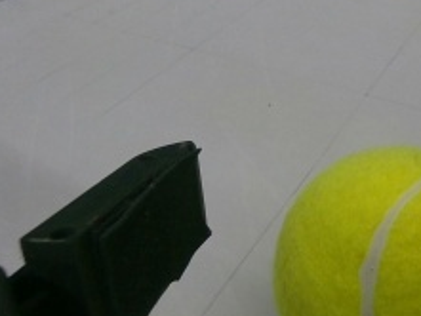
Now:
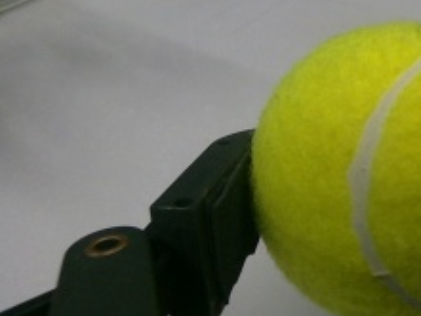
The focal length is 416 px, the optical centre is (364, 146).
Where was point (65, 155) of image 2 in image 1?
out of view
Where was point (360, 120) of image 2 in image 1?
moved
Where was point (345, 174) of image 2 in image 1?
moved
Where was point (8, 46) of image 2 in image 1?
out of view
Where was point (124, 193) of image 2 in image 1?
out of view
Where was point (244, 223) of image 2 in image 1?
on the gripper
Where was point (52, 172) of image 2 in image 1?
out of view
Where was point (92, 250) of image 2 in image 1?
on the gripper
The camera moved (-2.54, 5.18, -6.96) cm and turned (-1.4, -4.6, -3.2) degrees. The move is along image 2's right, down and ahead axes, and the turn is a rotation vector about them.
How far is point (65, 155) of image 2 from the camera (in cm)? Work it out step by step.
Match in image 1: out of view, so can't triangulate
Depth ≈ 21.1 cm
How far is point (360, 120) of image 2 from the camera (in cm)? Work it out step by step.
Match in image 1: it moved, so can't triangulate
Depth ≈ 5.5 cm
